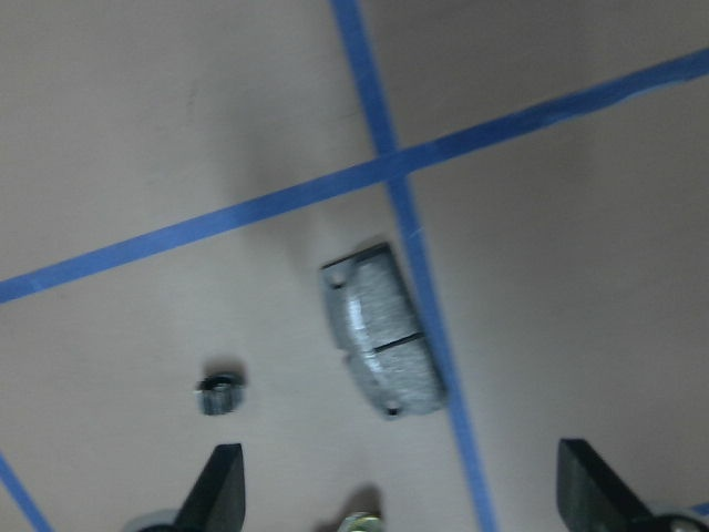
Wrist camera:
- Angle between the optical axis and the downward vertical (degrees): 20
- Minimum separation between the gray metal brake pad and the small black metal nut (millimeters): 52
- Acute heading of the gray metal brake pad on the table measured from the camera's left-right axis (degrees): 68
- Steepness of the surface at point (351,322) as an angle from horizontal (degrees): 15
